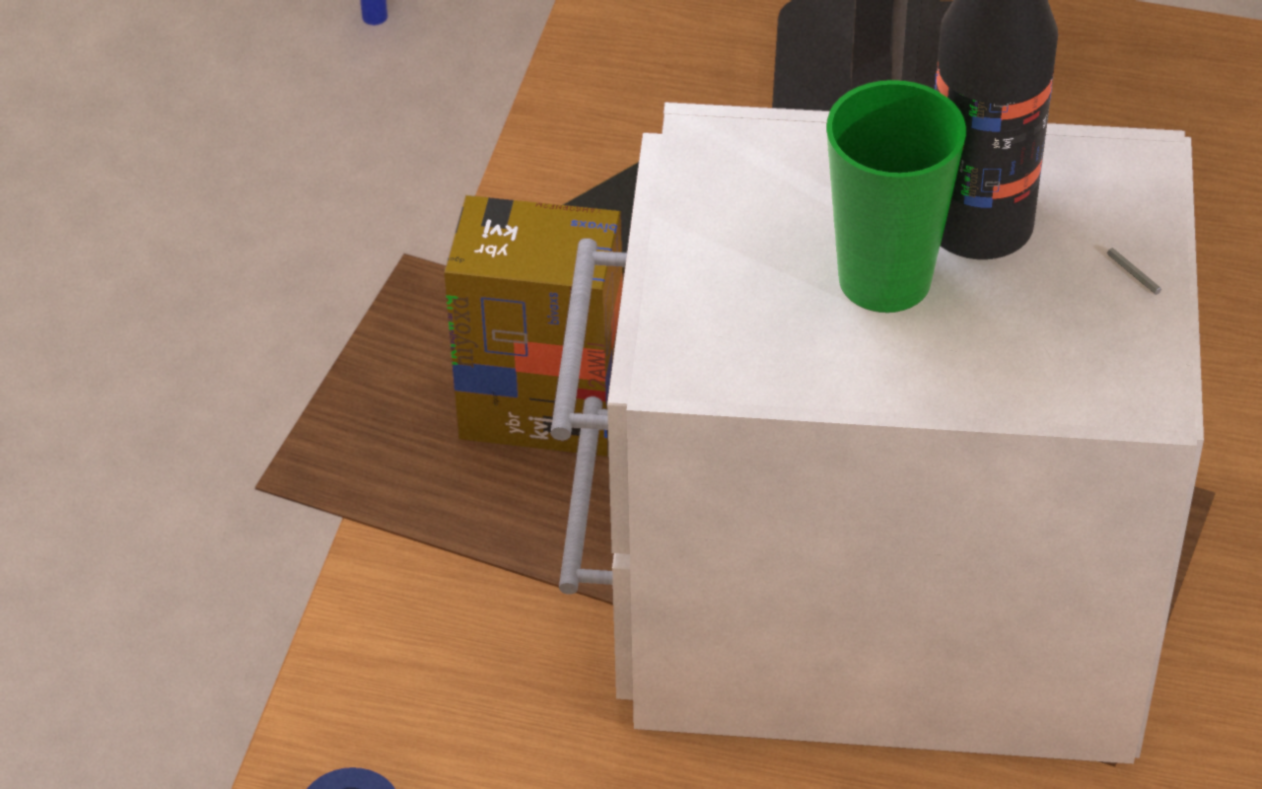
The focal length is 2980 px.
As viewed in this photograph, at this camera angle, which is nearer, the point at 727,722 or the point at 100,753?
the point at 727,722

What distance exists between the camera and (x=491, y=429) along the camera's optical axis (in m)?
1.893

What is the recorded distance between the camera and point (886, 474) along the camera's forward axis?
1561 mm

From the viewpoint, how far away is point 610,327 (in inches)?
72.32

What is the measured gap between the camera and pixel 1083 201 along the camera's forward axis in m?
1.637

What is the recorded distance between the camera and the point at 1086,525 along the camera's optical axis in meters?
1.577

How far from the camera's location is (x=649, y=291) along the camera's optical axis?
5.241 ft

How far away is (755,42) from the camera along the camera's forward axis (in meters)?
2.154

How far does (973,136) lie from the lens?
1543 millimetres

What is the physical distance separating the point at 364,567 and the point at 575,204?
1.079 feet

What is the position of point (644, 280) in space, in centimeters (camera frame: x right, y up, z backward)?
(0.7, 6.1, -160.3)

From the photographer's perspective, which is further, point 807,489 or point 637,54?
point 637,54

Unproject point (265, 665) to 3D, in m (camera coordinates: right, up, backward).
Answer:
(-0.325, -0.241, -2.650)

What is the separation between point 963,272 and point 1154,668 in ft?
0.842

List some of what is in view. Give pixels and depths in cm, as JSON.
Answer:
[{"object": "cup", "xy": [891, 206], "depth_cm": 151.3}, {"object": "box", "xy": [526, 318], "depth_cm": 180.8}]

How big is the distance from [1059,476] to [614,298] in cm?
38.6

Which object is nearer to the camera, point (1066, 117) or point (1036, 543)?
point (1036, 543)

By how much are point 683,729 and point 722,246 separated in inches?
12.16
